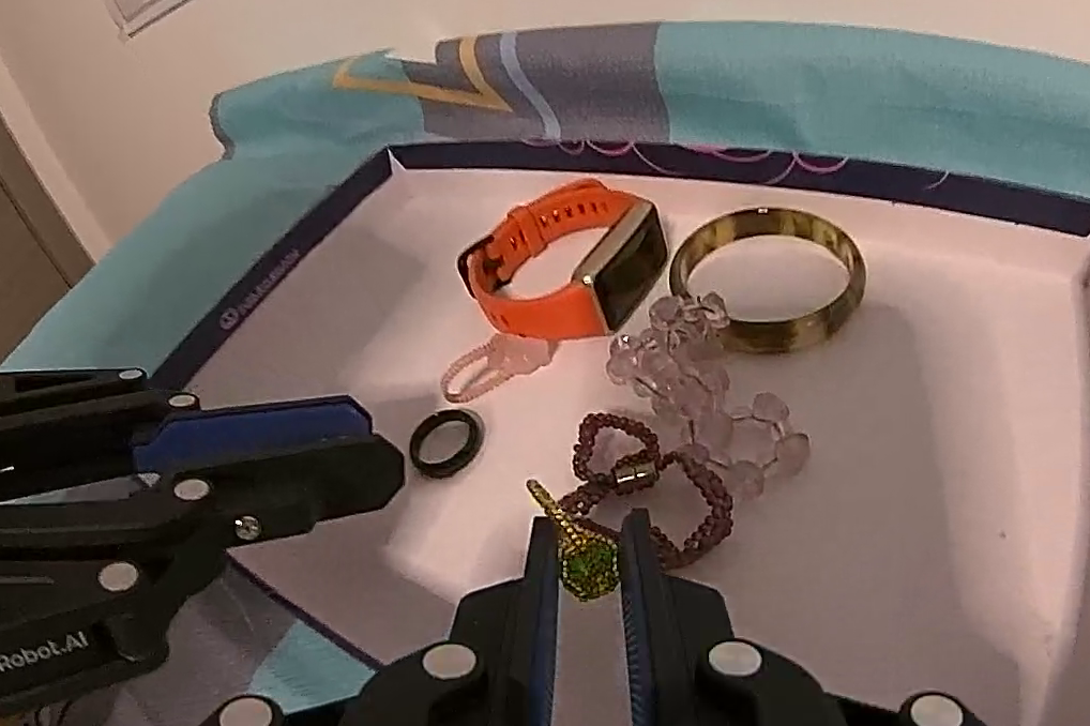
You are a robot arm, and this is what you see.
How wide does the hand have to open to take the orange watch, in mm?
63 mm
